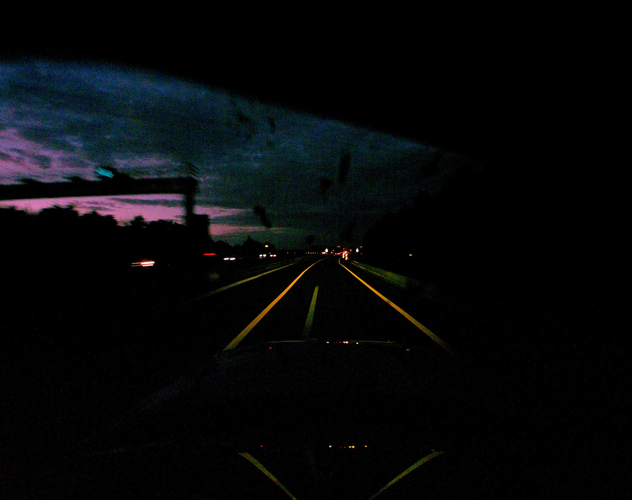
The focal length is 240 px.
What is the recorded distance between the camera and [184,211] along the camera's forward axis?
55.0ft

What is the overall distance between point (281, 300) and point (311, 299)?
97 cm

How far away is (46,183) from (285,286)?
21797mm

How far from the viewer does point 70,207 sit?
1900 inches

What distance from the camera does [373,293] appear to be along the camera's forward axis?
28.3 feet

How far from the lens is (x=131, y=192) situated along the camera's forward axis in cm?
1704

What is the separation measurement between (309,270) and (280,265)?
5870 mm

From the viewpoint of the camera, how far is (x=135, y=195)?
58.0 ft

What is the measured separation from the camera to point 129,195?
17672 mm

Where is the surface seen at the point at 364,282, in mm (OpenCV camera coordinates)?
(2177, 1612, 11571)

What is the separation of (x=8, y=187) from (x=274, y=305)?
24629mm

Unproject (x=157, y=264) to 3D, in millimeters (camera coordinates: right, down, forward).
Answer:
(-22222, 2108, 32207)

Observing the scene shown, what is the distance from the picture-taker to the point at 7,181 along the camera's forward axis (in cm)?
1813

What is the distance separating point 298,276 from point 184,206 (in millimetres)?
9798

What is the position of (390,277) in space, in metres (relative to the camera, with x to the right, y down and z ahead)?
(3.30, 1.34, 11.10)

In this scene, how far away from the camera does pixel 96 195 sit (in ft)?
56.6

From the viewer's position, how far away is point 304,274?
53.0 feet
